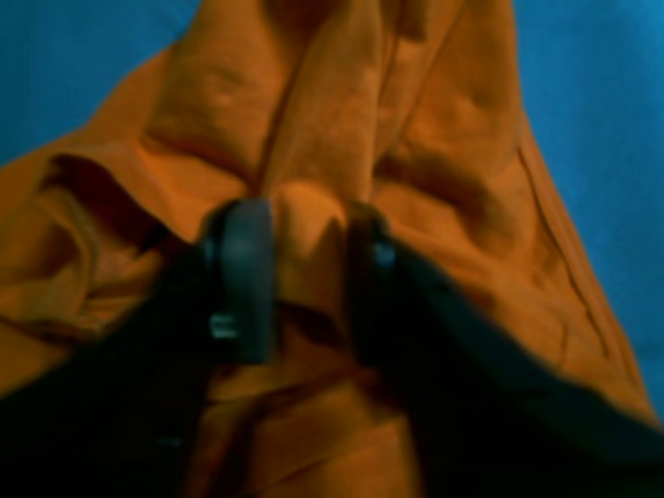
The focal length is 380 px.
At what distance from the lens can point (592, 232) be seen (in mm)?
140

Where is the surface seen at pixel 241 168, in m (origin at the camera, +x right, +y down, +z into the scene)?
(-0.030, -0.027, 0.123)

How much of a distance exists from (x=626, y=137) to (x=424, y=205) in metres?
0.080

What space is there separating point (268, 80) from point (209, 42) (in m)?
0.021

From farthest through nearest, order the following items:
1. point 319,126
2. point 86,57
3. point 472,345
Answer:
1. point 86,57
2. point 319,126
3. point 472,345

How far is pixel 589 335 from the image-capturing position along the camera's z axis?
137mm

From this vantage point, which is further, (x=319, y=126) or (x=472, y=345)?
(x=319, y=126)

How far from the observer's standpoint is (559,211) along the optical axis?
0.140 meters

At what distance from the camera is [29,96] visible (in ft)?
0.521

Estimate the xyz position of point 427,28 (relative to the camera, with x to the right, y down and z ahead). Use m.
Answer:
(0.030, -0.069, 0.122)

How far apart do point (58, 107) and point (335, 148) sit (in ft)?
0.438

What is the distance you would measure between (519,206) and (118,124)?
0.464 feet

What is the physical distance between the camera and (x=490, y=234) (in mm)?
125

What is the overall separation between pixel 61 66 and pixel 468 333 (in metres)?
0.195

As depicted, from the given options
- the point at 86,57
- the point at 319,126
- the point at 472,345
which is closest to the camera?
the point at 472,345

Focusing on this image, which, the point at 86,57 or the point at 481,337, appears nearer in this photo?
the point at 481,337

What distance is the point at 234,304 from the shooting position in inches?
3.42

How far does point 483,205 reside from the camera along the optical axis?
0.123 meters

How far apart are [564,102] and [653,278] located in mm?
69

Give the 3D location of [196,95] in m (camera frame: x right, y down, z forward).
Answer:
(-0.043, -0.049, 0.117)

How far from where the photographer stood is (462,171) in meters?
0.121

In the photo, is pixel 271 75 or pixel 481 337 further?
pixel 271 75

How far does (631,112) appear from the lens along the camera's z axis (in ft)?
0.464
